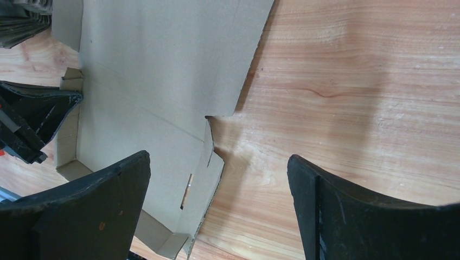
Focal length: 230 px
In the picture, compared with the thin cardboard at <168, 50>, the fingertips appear lower.
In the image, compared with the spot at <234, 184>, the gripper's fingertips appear higher.
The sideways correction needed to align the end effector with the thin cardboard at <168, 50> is 54 mm to the left.
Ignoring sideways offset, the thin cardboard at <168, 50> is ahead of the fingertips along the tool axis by 128 mm.
